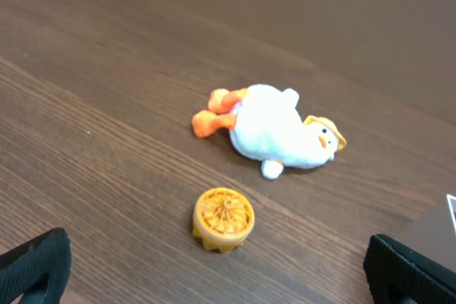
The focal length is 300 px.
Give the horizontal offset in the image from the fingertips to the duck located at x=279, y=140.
Maybe 61 millimeters to the right.
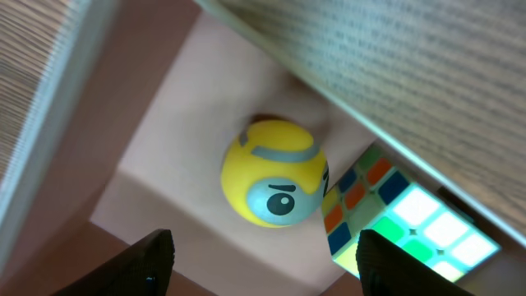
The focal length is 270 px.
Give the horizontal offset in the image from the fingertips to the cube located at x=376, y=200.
Maybe 58 millimeters to the right.
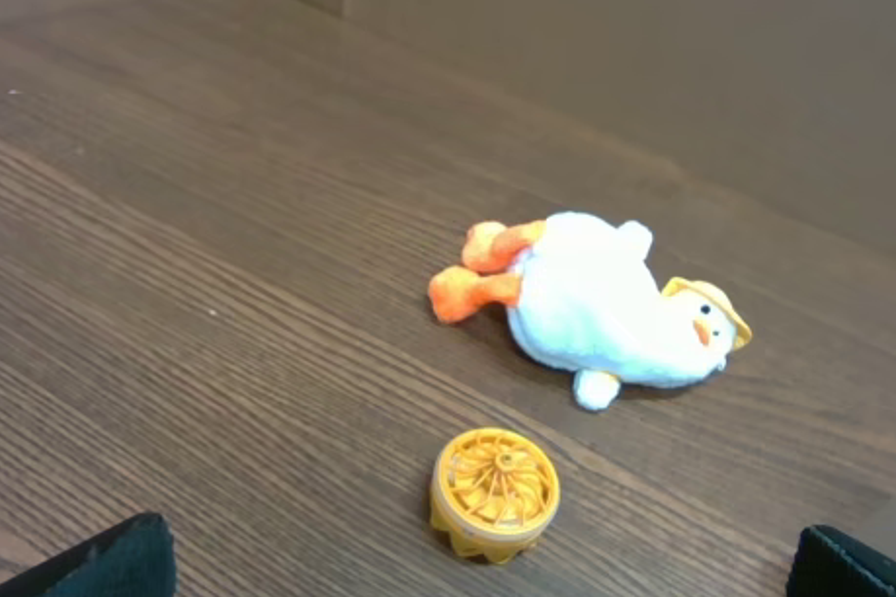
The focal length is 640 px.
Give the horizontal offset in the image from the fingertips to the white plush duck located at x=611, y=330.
Maybe 61 millimeters to the right.
